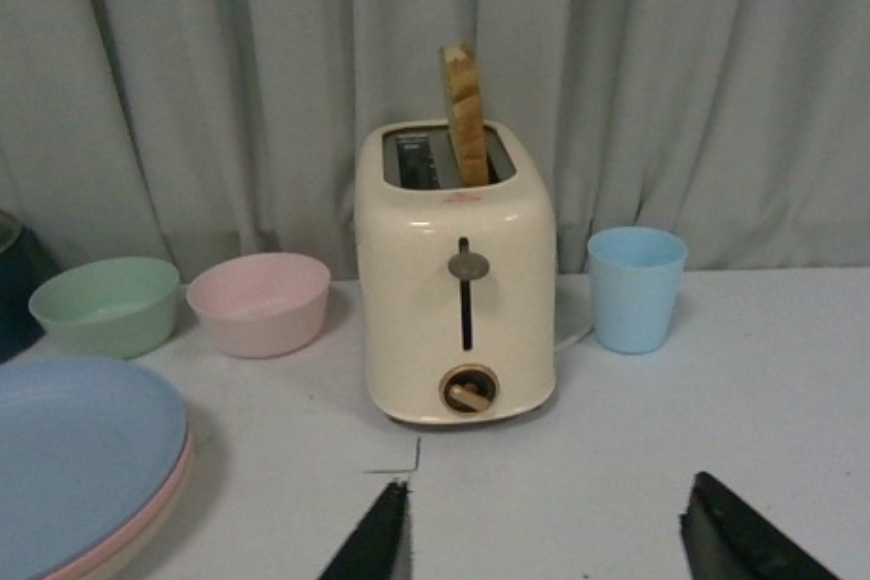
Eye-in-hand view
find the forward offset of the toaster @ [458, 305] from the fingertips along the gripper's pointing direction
336 mm forward.
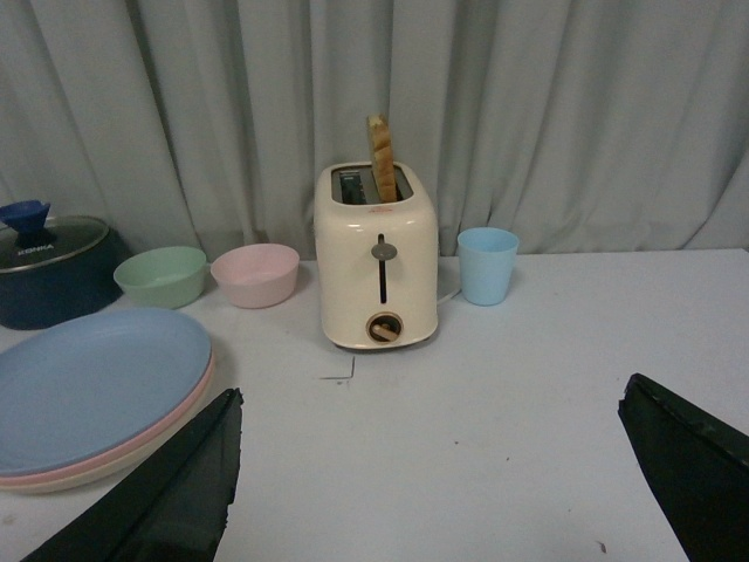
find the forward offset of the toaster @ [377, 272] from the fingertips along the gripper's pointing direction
336 mm forward.
